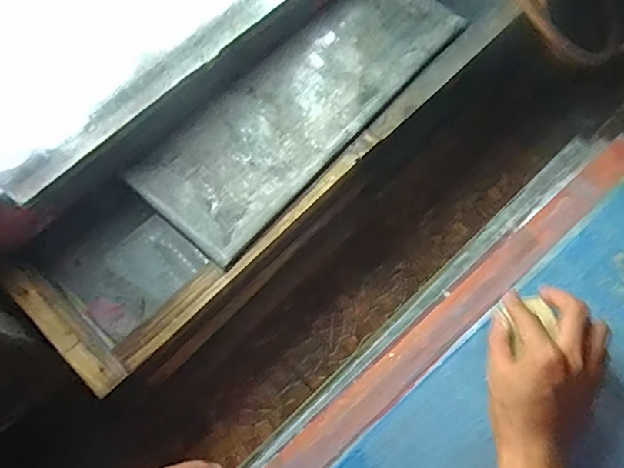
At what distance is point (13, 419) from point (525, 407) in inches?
21.01

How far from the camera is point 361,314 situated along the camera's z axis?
0.628m

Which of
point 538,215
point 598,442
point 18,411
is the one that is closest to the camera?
point 598,442

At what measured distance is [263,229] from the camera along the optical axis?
20.34 inches

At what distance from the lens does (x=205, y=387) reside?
616 millimetres

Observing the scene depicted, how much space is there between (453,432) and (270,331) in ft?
0.807

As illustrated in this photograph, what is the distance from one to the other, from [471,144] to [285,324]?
0.339 m

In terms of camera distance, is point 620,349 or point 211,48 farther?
point 211,48

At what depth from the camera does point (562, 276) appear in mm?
511

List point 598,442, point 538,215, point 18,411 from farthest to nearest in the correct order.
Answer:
1. point 18,411
2. point 538,215
3. point 598,442

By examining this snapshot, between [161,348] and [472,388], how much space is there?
0.289 m

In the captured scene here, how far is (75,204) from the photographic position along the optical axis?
54.5 cm

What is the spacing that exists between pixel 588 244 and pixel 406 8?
1.075ft

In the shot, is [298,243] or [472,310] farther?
[298,243]

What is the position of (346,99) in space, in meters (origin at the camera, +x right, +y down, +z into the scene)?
(0.038, -0.142, 0.565)

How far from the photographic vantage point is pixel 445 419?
47.2 centimetres

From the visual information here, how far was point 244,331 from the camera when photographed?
62.8cm

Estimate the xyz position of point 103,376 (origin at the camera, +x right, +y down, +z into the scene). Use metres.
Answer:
(-0.182, 0.125, 0.483)

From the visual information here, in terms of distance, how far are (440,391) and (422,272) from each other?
179 millimetres

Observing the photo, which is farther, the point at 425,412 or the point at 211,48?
the point at 211,48

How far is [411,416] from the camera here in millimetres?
476

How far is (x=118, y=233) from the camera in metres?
0.636

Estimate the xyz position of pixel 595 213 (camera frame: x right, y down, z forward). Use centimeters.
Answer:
(29.4, -2.1, 52.9)
